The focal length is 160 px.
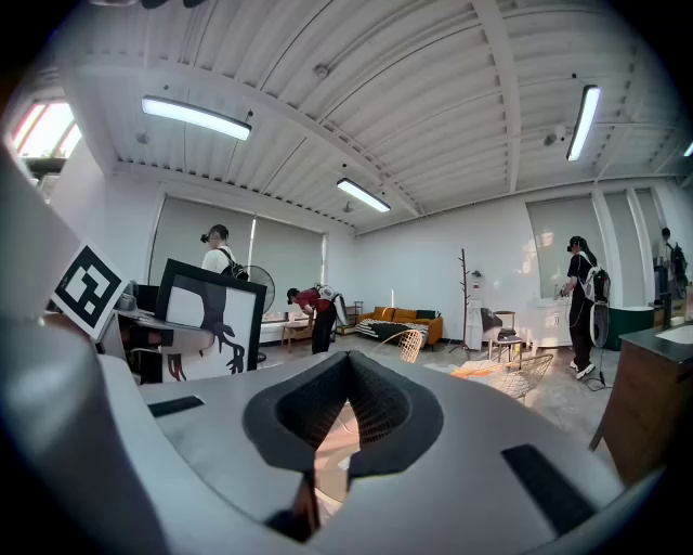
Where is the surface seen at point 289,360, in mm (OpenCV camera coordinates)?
(-906, 1402, 2276)

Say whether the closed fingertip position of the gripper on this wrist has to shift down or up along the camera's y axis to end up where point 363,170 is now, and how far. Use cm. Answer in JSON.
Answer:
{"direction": "up", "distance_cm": 144.2}

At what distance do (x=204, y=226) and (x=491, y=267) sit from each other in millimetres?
5231

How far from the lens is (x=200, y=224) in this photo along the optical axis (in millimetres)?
2339

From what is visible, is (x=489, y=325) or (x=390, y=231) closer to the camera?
(x=489, y=325)

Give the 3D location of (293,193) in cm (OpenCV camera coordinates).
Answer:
(-105.3, -149.3, 293.9)

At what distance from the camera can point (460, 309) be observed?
8.857ft

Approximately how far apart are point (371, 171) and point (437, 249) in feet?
6.807

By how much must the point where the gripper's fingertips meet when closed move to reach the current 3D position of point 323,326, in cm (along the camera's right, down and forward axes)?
(-33.4, 72.7, 206.3)

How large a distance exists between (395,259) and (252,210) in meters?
3.305

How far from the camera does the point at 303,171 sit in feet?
7.616

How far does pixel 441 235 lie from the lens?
310.3 centimetres

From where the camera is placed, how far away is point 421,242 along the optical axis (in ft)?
11.154

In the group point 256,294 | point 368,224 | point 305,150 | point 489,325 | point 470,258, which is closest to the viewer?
point 256,294

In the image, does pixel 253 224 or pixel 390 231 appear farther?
pixel 390 231

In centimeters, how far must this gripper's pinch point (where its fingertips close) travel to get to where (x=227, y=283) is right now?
20.7

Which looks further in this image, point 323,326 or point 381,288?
point 381,288

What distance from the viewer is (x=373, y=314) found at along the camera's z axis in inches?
151.43

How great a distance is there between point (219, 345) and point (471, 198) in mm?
3750

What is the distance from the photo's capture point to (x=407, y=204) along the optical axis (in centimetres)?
290.3

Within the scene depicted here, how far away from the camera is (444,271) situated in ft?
9.868

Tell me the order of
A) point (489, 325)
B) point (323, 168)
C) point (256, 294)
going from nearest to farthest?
point (256, 294) < point (489, 325) < point (323, 168)

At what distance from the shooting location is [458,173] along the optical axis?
213.2cm

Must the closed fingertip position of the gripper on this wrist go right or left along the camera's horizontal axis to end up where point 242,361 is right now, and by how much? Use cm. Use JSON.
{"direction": "left", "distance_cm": 16.6}

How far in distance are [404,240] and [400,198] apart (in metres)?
1.187

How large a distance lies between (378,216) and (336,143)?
2472mm

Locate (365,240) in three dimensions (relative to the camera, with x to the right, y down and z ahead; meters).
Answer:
(0.489, -0.844, 4.534)
